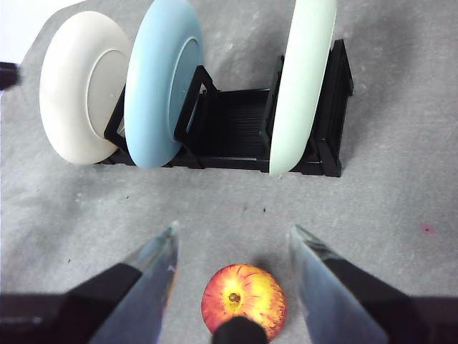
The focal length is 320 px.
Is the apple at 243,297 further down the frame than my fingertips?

Yes.

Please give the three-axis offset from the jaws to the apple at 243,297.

Reaching the apple at 243,297 means the fingers travel 0.3 inches to the right, 5.0 inches down and 4.1 inches forward.

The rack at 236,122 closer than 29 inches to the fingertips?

Yes

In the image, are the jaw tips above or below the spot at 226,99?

In the image, the jaw tips are below the spot at 226,99.

